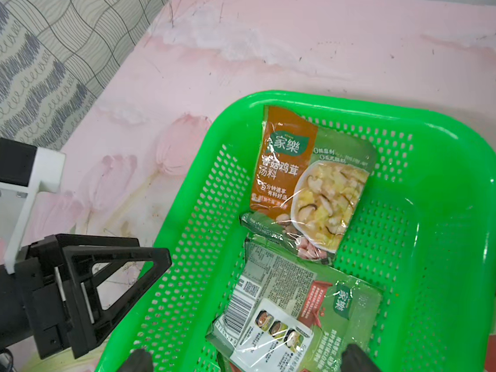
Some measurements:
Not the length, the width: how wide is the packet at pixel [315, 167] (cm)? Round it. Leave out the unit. 12
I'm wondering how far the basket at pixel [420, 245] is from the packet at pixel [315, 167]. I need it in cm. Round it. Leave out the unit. 13
